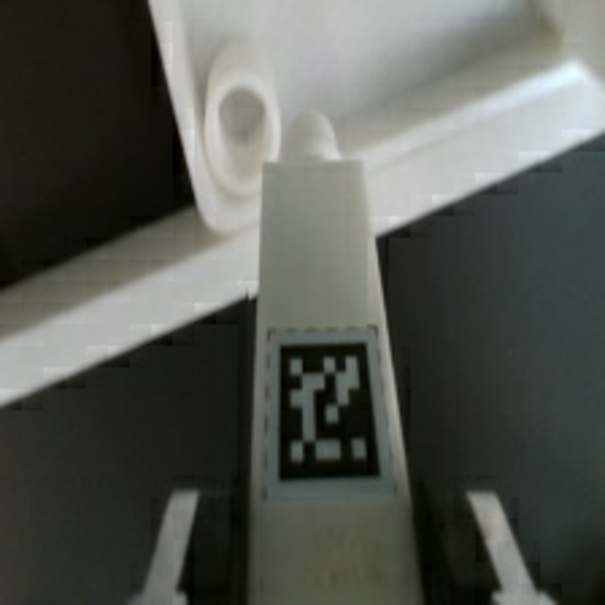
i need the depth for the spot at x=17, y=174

roughly 20.5 centimeters

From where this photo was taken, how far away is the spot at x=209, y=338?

roughly 25.0 centimeters

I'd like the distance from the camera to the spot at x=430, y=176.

roughly 20.7 centimeters

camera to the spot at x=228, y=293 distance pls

roughly 21.0 centimeters

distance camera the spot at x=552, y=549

roughly 37.9 centimeters

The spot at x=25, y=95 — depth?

roughly 19.3 centimeters

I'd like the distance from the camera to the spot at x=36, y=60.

roughly 18.9 centimeters

